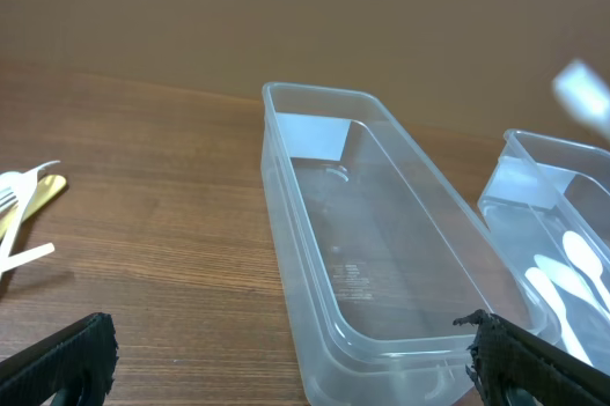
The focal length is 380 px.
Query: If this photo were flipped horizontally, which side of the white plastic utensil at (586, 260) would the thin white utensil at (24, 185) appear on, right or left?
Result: right
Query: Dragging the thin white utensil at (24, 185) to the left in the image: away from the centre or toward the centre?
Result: away from the centre
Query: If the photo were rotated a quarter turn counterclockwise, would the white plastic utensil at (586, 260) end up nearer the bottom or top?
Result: top
